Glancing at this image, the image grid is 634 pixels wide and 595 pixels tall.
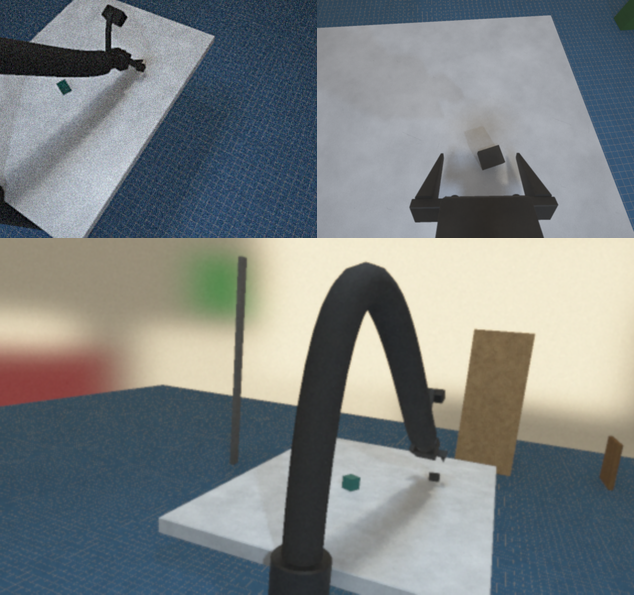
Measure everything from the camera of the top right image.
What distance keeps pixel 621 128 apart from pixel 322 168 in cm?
137.2

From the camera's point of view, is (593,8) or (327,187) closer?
(327,187)

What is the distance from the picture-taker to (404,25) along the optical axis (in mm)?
262

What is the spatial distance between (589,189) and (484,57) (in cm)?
21.2

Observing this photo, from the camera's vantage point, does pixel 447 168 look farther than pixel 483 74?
No

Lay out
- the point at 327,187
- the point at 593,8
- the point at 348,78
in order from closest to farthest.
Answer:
1. the point at 327,187
2. the point at 348,78
3. the point at 593,8

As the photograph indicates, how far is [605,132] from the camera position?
1.01 meters

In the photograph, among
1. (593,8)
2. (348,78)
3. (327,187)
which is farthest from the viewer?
(593,8)

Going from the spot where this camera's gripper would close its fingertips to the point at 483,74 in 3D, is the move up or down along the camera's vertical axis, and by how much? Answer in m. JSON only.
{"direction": "up", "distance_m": 0.094}

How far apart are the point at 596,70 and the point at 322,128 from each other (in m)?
1.48

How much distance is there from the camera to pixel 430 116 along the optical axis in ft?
0.68

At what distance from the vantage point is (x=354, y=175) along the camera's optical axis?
0.595 ft

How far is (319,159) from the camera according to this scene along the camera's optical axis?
0.610 ft

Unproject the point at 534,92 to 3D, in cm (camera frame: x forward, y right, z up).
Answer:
(22.5, 8.0, 3.6)

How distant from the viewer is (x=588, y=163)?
0.19 meters

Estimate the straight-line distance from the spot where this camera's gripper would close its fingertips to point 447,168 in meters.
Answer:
0.06

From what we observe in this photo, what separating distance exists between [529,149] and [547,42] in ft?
0.57

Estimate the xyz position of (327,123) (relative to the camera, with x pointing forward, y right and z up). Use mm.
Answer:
(201, -181, -5)

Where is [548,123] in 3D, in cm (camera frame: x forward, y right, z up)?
(21.0, 9.3, -0.6)

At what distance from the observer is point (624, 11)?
1.28 metres

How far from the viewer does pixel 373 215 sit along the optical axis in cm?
16.8

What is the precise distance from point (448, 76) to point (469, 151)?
0.356 ft

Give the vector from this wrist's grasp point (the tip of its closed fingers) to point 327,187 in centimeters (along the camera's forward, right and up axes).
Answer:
(3.6, -16.3, -4.2)

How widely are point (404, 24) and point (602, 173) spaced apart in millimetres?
344

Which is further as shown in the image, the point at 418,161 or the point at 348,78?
the point at 348,78

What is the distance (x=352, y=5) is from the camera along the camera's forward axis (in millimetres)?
1341

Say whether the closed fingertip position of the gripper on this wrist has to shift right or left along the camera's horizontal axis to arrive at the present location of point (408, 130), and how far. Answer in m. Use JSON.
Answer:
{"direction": "left", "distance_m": 0.086}
